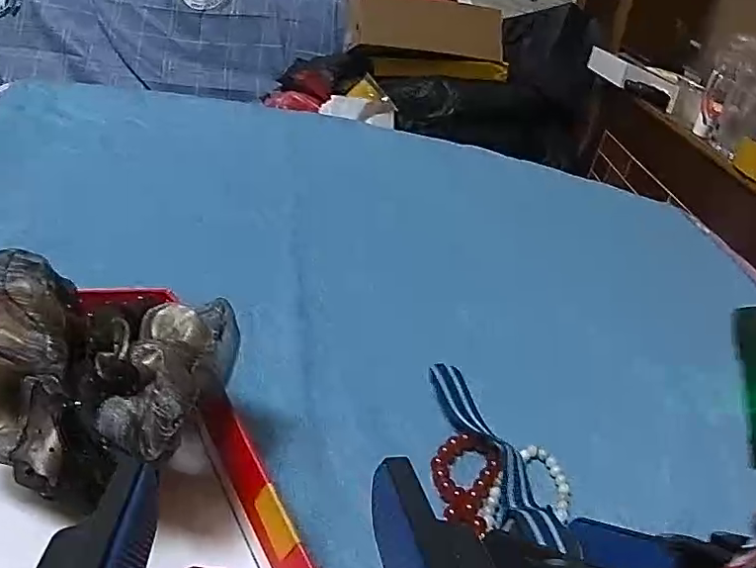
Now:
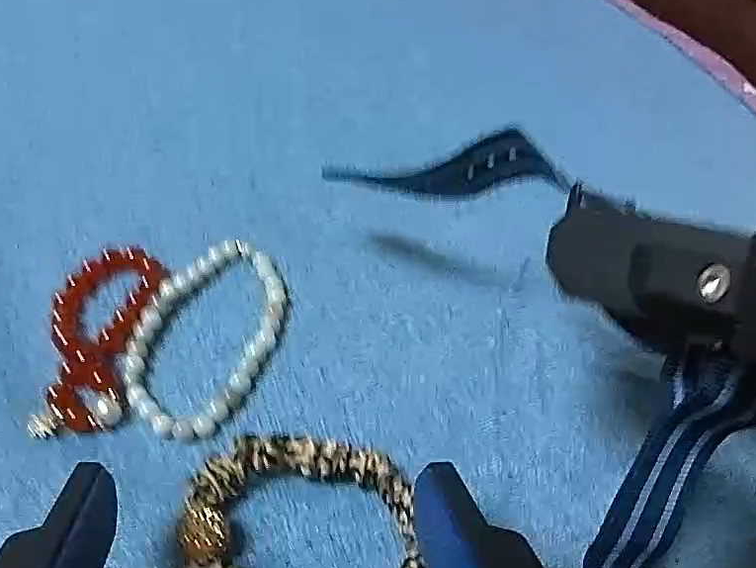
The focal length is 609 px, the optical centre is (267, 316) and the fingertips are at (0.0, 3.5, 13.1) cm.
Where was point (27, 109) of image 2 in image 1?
[362, 283]
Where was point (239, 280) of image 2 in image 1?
[540, 473]
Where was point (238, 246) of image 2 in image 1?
[539, 450]
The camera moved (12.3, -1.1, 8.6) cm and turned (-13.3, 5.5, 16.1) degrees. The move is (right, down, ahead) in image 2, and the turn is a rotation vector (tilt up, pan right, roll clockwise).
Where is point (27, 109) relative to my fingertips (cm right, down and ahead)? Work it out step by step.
Match in image 1: (362, 283)
Lens distortion: too large to triangulate
Estimated depth ≈ 27.2 cm
Right of the camera ≈ -11.9 cm
Down from the camera ≈ -10.2 cm
From the fingertips = (right, down, depth) − fingertips = (-11.9, -10.2, 27.2) − (0.0, 3.5, 13.1) = (-11.9, -13.7, 14.1) cm
Would closing now pinch that exact spot? no
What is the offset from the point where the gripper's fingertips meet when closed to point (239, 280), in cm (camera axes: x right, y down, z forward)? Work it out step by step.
Match in image 1: (540, 473)
Lens distortion: too large to triangulate
Estimated depth ≈ 19.7 cm
Right of the camera = (x − centre x) × depth / focal length = (239 − 267) × 19.7 / 609 = -0.9 cm
Down from the camera = (y − centre y) × depth / focal length = (280 − 316) × 19.7 / 609 = -1.2 cm
From the fingertips = (right, down, depth) − fingertips = (-0.9, -1.2, 19.7) − (0.0, 3.5, 13.1) = (-0.9, -4.7, 6.6) cm
Would closing now pinch that exact spot? no
